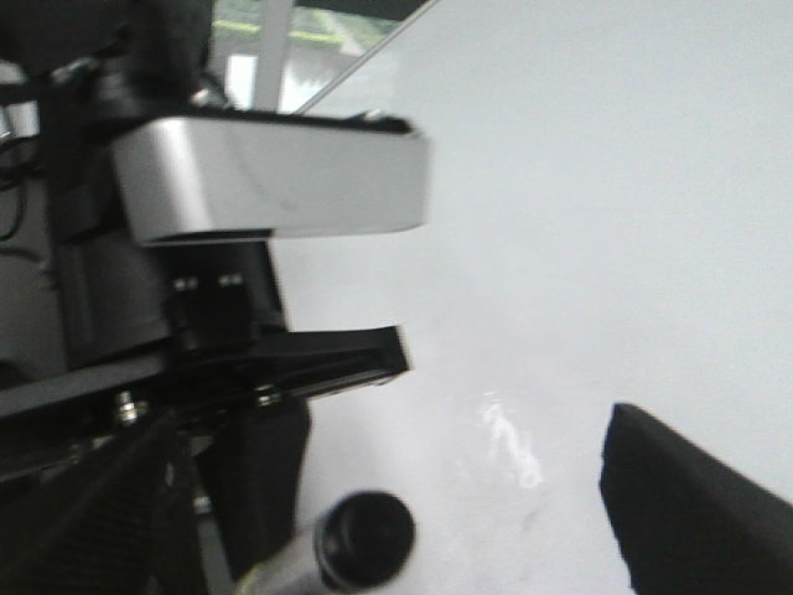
from the fingertips to the black-ended cylinder, what's the x, y, z offset in centimeters? axes are x right, y down, z forward.
(-0.8, 1.5, -0.5)
With the camera at the origin and axes x right, y down, z forward, what are the coordinates of the silver housing in centimeters?
(-2.6, -2.3, 12.5)
